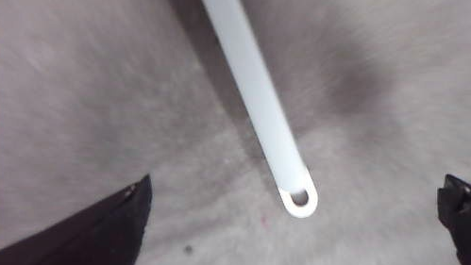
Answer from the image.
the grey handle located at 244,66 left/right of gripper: Left.
